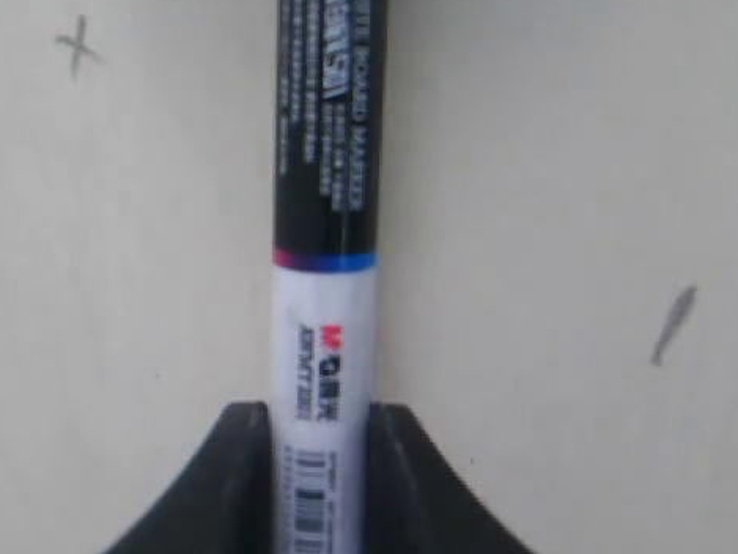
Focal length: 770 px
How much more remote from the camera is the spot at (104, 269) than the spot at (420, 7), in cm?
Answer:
2.1
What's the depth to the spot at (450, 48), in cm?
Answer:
11.6
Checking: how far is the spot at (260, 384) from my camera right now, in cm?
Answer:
13.8
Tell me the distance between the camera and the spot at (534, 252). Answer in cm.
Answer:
12.3
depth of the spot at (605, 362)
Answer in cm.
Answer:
12.6
